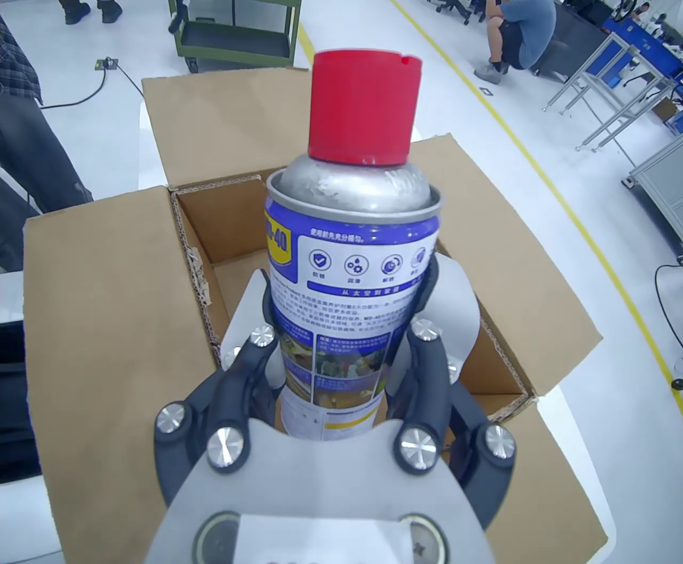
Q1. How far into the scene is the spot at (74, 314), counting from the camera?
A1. 6.8 inches

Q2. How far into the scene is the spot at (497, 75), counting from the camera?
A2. 91.5 inches

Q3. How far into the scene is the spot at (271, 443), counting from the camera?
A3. 2.4 inches

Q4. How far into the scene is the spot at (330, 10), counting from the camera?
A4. 88.6 inches

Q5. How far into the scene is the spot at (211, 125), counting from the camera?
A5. 10.0 inches

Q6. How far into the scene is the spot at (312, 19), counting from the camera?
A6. 81.7 inches

